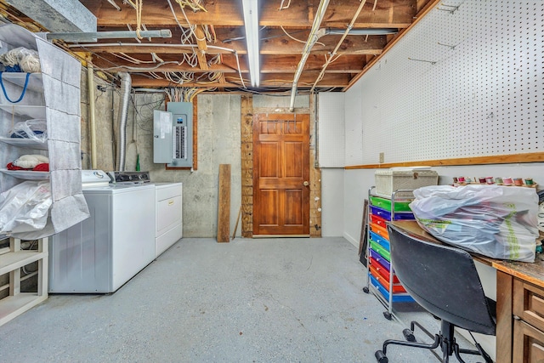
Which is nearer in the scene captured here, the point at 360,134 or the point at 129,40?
the point at 129,40

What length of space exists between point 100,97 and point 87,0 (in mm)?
1424

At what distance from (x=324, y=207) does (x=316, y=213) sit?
0.63ft

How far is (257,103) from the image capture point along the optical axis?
3756 millimetres

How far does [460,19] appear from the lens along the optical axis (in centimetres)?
157

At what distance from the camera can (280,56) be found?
2975 mm

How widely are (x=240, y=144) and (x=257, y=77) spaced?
3.96 ft

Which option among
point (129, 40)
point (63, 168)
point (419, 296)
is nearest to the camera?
point (419, 296)

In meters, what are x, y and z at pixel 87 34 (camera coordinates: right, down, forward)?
(-1.73, -1.38, 1.92)

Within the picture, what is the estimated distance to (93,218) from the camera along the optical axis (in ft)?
6.43

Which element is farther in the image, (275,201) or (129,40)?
(275,201)

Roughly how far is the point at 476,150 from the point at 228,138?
327cm

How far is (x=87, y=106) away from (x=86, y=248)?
2045 mm

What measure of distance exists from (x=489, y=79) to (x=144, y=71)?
3.86m

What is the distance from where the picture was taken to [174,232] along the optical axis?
3.34m

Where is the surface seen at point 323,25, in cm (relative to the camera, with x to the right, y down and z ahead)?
(53, -160, 209)

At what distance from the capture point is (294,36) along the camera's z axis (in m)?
2.42

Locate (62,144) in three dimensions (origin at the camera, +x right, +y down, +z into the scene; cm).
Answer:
(-162, -29, 158)

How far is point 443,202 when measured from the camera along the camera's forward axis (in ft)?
3.59

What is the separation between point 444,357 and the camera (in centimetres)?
111

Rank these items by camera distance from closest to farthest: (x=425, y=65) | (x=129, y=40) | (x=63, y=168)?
(x=63, y=168)
(x=425, y=65)
(x=129, y=40)

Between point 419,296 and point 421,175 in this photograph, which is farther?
point 421,175

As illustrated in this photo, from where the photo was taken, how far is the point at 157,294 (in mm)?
1994
